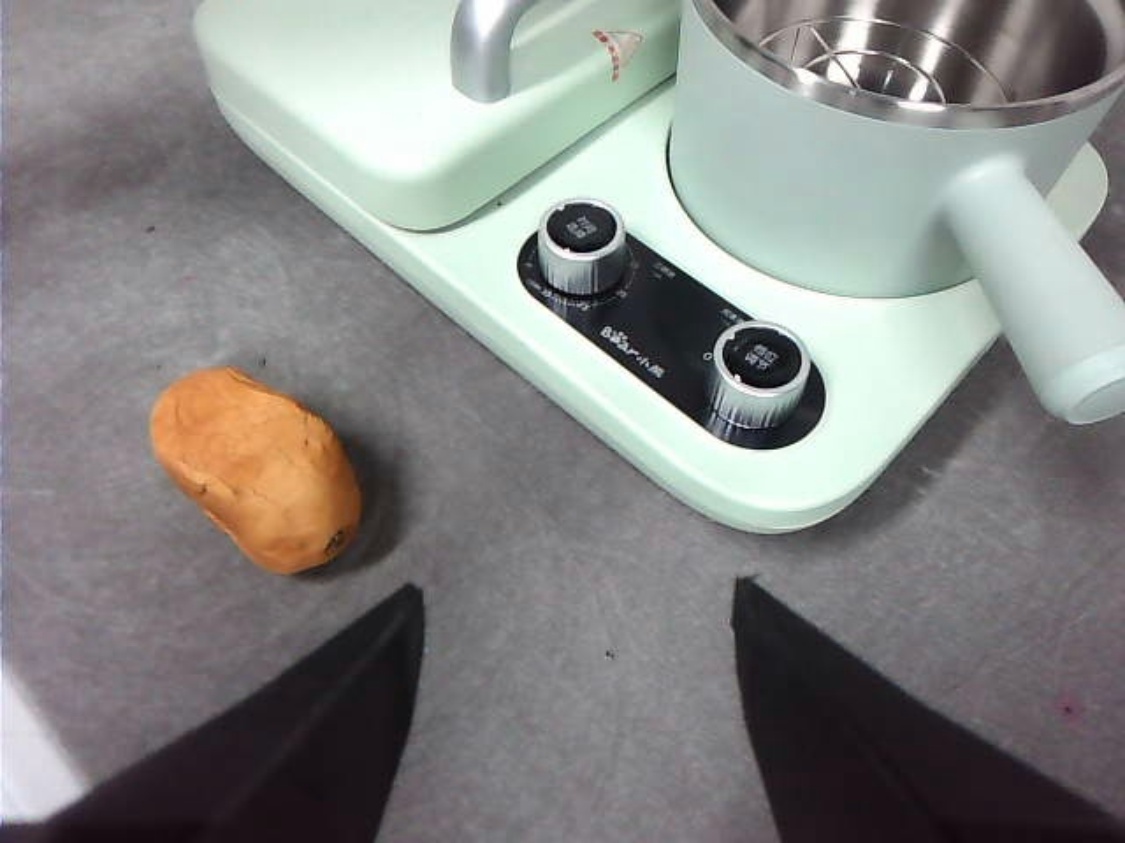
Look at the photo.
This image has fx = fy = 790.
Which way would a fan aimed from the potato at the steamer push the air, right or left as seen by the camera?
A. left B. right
B

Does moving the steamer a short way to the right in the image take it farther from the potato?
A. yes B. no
A

